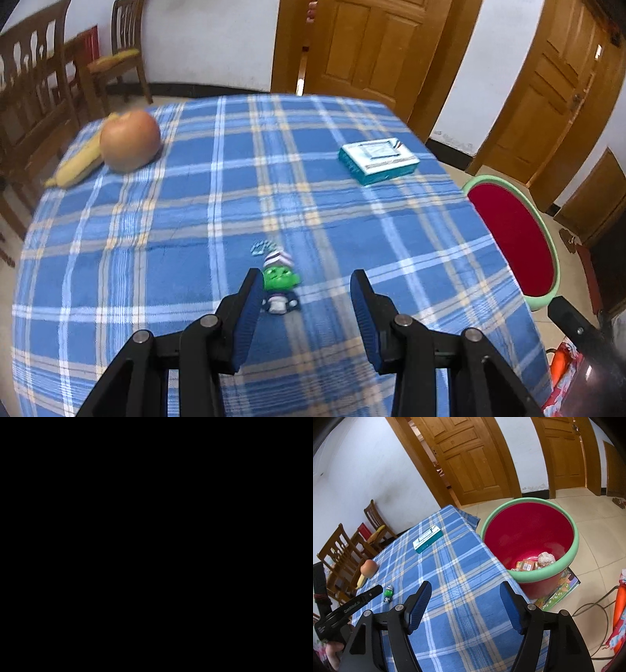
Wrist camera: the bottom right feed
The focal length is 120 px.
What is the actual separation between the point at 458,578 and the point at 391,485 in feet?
5.481

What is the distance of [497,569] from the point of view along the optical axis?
185 millimetres

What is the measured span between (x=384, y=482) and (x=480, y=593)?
1.797 metres

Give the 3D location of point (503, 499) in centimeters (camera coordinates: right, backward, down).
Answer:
(47.9, -143.4, -67.3)

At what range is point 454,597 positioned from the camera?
0.599 ft

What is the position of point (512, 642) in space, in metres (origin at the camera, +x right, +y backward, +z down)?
(0.054, -0.106, 0.108)

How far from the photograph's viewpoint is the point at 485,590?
0.558 feet

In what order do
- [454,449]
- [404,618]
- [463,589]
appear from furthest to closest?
[454,449], [463,589], [404,618]

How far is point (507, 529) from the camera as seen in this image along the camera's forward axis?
0.360 metres

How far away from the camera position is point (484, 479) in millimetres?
1321

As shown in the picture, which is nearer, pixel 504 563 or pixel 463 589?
pixel 463 589

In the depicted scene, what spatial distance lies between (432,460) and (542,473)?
4.729 ft

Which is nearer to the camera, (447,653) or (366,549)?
(447,653)

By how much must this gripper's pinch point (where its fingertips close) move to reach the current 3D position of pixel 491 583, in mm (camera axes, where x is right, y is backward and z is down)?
(35, -46, 11)

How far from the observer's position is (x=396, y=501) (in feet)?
4.563

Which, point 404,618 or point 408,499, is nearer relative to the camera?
point 404,618

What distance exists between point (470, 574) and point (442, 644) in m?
0.124

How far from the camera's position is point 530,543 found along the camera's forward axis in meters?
0.395

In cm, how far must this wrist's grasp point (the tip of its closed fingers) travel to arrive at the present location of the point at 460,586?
6.8

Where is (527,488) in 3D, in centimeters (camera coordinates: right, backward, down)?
(66.2, -106.8, -68.3)

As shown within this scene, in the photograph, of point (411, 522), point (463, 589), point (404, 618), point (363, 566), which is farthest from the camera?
point (411, 522)

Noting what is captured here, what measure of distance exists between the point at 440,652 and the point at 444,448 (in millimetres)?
1739

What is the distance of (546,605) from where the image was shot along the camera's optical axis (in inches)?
12.76

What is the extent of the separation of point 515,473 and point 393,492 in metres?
1.515

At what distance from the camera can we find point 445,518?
39.6 cm

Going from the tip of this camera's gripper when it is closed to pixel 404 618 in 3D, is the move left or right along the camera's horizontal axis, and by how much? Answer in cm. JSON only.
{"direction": "left", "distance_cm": 4.3}

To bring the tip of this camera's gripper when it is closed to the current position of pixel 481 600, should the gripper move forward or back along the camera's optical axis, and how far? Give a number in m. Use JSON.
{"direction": "forward", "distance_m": 0.032}
